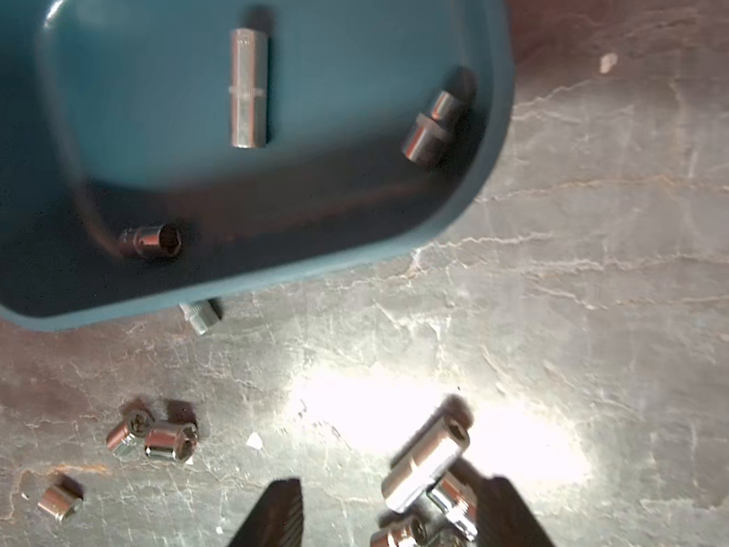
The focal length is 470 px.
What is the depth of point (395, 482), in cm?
22.2
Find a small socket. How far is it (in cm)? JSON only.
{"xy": [170, 438], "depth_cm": 25.4}
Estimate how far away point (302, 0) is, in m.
0.207
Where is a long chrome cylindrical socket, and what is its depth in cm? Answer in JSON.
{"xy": [420, 468], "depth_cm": 21.6}
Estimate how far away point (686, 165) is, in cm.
18.0
